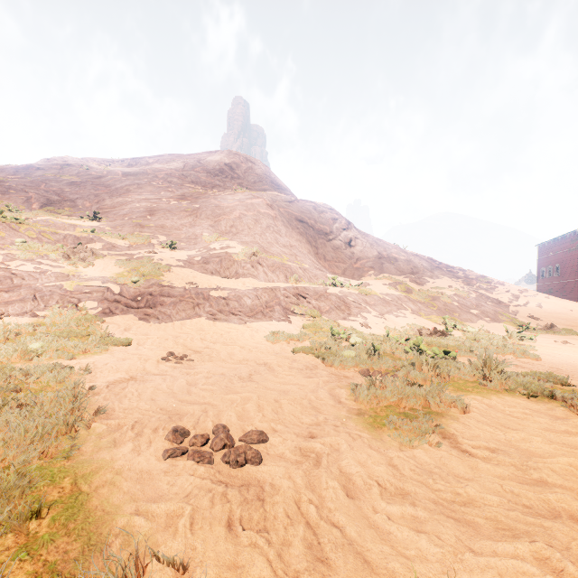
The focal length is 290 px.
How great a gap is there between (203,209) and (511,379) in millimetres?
18187

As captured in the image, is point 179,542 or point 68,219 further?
point 68,219

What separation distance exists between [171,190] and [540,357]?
2566 cm

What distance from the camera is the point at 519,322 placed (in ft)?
54.4

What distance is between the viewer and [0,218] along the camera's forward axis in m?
11.4

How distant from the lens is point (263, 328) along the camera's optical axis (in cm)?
885

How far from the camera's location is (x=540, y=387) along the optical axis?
14.2ft

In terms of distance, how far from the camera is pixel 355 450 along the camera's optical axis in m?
2.46

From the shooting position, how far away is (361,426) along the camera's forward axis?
9.64 feet

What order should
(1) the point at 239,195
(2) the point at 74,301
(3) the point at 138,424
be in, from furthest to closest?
(1) the point at 239,195 → (2) the point at 74,301 → (3) the point at 138,424

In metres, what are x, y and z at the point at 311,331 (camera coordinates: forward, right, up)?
(8.90, 0.68, -1.32)

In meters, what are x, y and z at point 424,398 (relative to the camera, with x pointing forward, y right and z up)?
(3.52, 1.65, -1.34)

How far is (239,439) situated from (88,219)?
67.3 feet

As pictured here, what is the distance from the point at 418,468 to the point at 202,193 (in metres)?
24.8

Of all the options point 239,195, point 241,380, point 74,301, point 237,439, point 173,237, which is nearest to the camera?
point 237,439

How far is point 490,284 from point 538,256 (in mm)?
29907

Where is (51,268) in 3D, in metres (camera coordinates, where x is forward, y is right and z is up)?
(9.51, -7.83, 0.67)

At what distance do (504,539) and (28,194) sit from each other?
28304 millimetres

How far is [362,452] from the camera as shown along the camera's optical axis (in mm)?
2422

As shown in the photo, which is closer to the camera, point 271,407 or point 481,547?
point 481,547

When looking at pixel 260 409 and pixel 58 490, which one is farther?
pixel 260 409

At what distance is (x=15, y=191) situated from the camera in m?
20.2

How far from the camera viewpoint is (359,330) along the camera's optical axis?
975 centimetres
